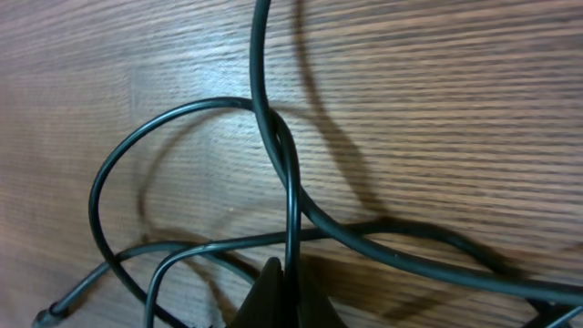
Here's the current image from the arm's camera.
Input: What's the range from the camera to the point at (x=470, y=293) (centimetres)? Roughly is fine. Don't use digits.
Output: Eight centimetres.
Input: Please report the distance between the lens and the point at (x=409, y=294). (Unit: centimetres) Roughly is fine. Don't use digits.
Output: Nine centimetres.
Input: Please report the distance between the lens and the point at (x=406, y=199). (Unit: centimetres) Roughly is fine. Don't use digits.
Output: Eight centimetres.
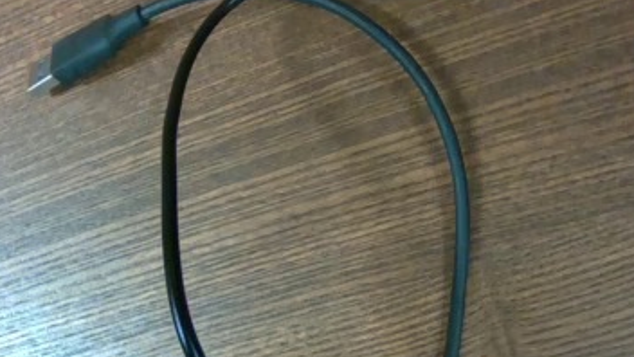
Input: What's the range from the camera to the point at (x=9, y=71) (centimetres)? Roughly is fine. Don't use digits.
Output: Twenty-one centimetres.
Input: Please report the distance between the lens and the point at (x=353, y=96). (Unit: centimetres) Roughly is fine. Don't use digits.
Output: Nineteen centimetres.
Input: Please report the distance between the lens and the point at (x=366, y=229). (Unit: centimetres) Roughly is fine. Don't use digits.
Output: Eighteen centimetres.
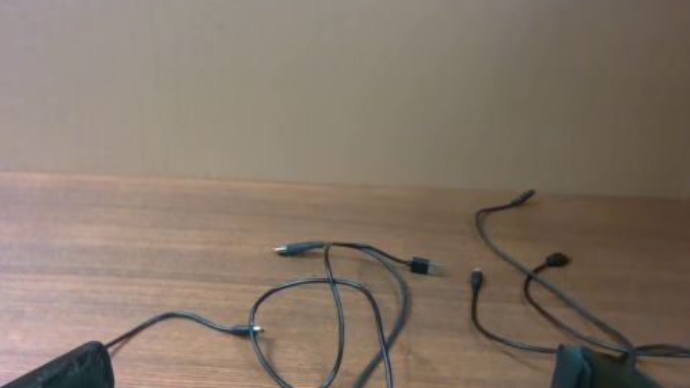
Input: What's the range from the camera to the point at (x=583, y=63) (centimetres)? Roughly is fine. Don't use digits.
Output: Fifty-seven centimetres.
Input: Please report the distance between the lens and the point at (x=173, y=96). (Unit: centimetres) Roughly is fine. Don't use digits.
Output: Fifty-nine centimetres.
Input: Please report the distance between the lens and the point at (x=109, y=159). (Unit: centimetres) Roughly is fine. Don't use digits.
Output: Sixty-two centimetres.
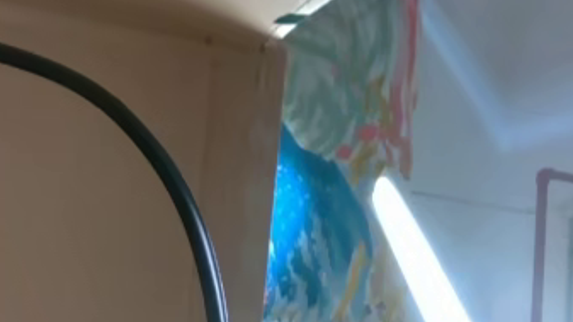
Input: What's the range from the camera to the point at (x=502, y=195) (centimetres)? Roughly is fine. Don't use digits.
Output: Two hundred eighty-four centimetres.
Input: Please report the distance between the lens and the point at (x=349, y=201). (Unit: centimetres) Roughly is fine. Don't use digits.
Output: Two hundred ninety-four centimetres.
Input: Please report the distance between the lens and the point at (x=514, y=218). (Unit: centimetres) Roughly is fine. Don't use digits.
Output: Two hundred seventy-nine centimetres.
